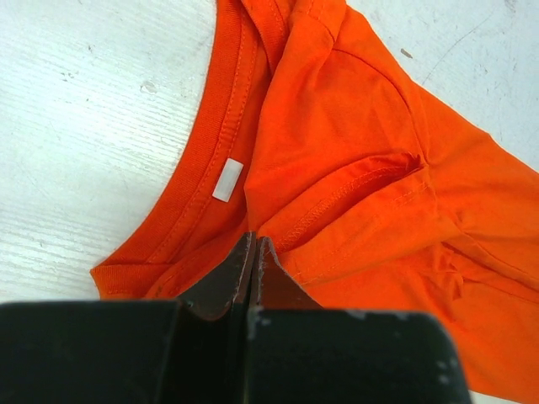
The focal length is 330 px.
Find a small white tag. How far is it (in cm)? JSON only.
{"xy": [229, 177], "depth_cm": 20.0}
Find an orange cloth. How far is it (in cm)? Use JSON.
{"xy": [390, 205], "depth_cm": 21.4}
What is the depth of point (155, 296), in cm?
18.0
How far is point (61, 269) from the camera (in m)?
0.18
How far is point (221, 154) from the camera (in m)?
0.20
